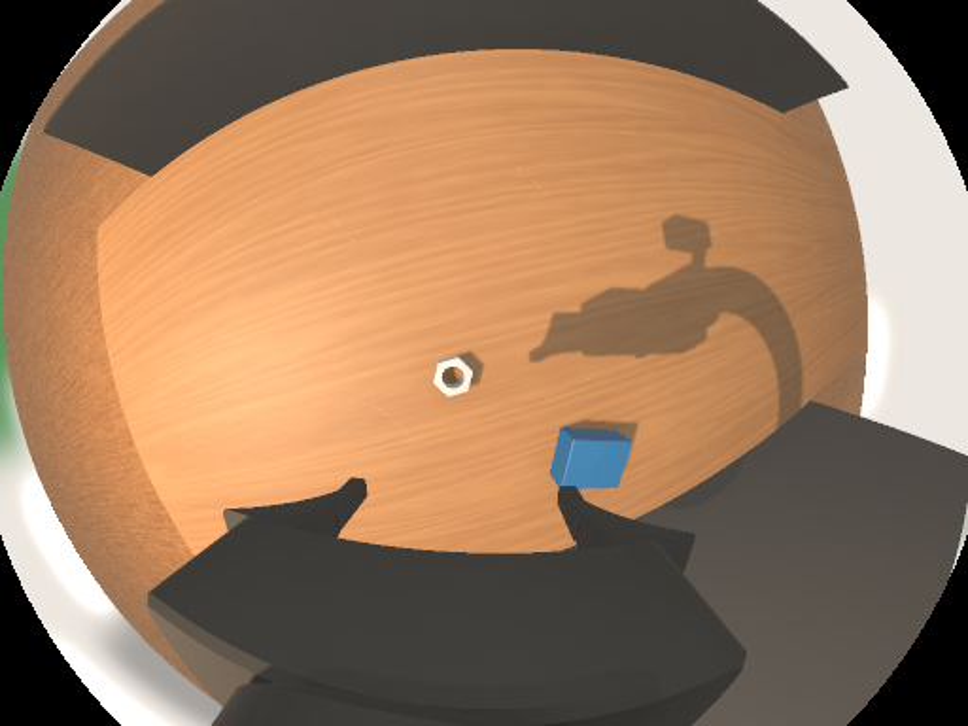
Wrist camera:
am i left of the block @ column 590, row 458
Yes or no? yes
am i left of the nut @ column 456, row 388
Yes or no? no
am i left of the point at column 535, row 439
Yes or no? yes
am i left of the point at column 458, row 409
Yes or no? no
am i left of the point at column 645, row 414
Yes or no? yes
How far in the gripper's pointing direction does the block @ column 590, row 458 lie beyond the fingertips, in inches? 6.5
